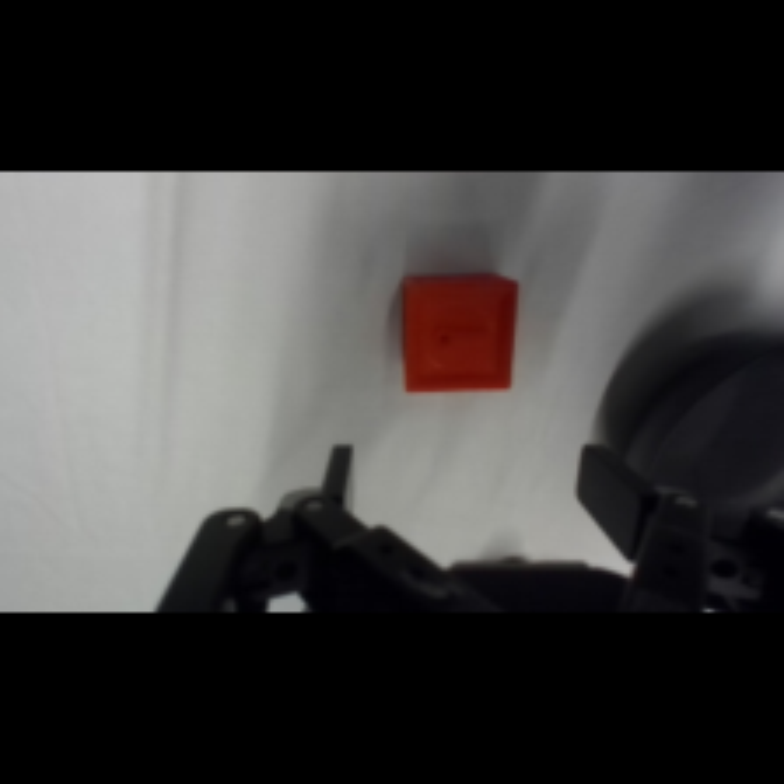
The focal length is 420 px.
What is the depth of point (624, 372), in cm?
26.7
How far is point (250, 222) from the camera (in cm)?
24.3
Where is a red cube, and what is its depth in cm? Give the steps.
Position in the image: (460, 330)
Opposite edges: (404, 332), (512, 332)
Size in the image = 512 - 404 = 108 px
Real size: about 5.5 cm
Depth = focal length * real size / size in the image = 420 * 5.5 / 108 = 21.4 cm
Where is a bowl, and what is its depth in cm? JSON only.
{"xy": [691, 411], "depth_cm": 26.9}
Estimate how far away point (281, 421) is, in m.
0.284
